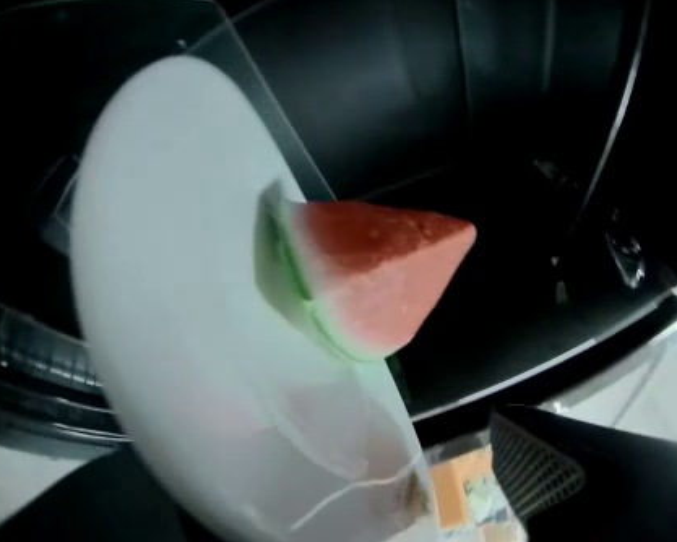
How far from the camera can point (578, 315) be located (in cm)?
15.5

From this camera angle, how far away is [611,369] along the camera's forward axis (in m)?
0.129

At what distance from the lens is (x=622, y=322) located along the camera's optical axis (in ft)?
0.425

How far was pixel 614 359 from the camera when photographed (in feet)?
0.423

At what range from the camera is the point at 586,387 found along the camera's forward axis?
0.456 feet

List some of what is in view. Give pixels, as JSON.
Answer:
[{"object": "clear shelf panel", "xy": [239, 49]}]

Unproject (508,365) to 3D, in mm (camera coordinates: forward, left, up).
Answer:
(180, -154, -91)

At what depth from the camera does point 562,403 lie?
0.148 meters

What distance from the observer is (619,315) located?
0.132m

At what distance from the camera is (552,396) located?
15.3 centimetres
